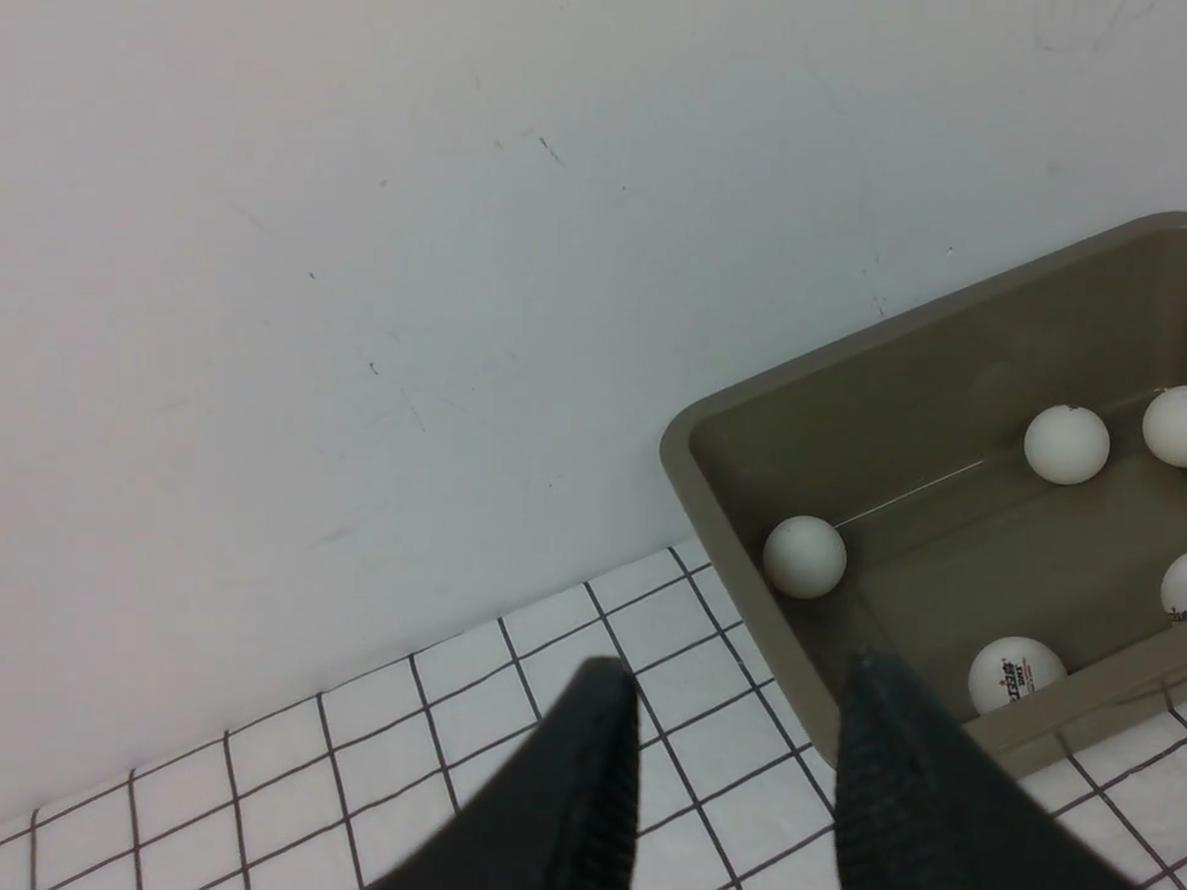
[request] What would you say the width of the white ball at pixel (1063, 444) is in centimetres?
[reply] approximately 4.0 cm
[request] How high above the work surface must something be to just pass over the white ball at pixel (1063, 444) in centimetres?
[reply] approximately 3.7 cm
